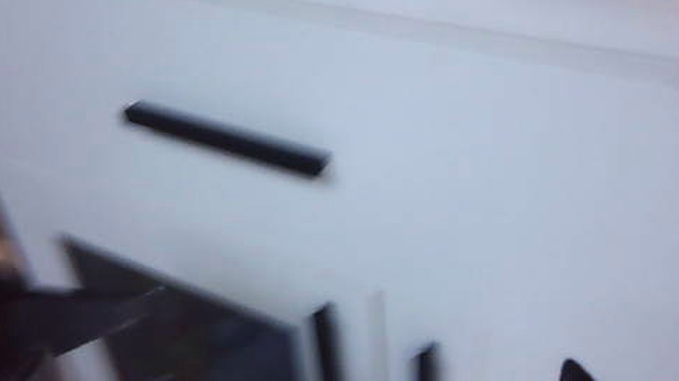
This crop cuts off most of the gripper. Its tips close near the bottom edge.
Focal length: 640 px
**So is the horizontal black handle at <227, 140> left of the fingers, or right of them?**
left

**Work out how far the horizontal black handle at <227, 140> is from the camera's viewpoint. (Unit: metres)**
0.386 m

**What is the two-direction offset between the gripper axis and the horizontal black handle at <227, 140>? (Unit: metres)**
0.079 m left / 0.131 m down

